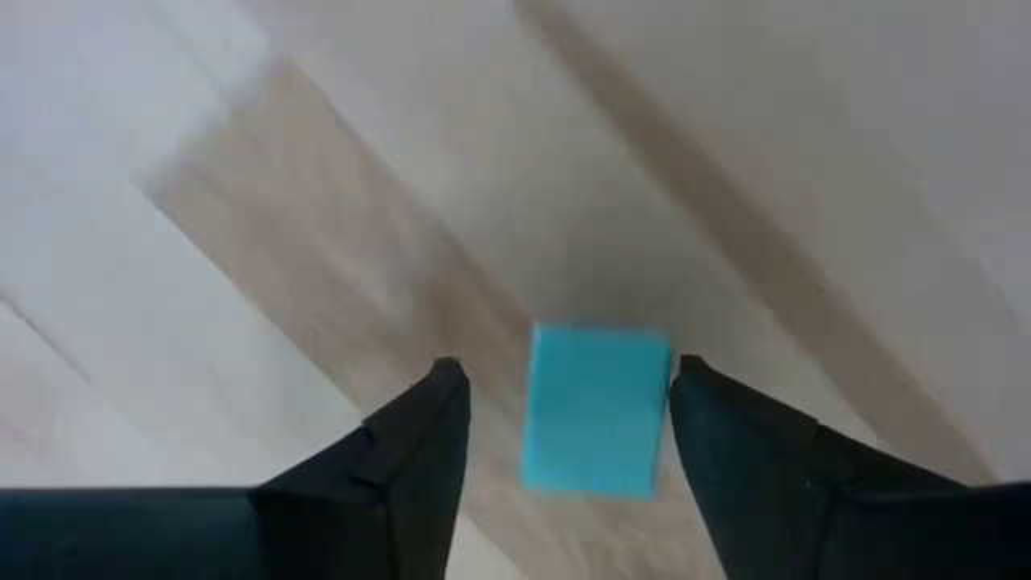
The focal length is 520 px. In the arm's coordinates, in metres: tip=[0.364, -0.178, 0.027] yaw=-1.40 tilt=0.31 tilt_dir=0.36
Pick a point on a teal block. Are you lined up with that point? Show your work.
Teal block: at (596, 408)
Spot straight below the gripper: (568, 387)
Error right in the image ≈ 0.006 m
Error up in the image ≈ -0.004 m
Image right, in the arm's axes = (cos(yaw), sin(yaw)) = (cos(-1.40), sin(-1.40)) = (0.170, -0.985)
Image up, in the arm's axes = (-sin(yaw), cos(yaw)) = (0.985, 0.170)
Move = error right * image right + error up * image up = 0.006 * (0.170, -0.985) + (-0.004) * (0.985, 0.170) = (-0.003, -0.007) m
Target = tip + move = (0.364, -0.178) + (-0.003, -0.007) = (0.361, -0.185) m
Distance to move = sqrt((-0.003)^2 + (-0.007)^2) = 0.008 m
Lined up (within 0.02 m)? 0.008 < 0.02, so yes
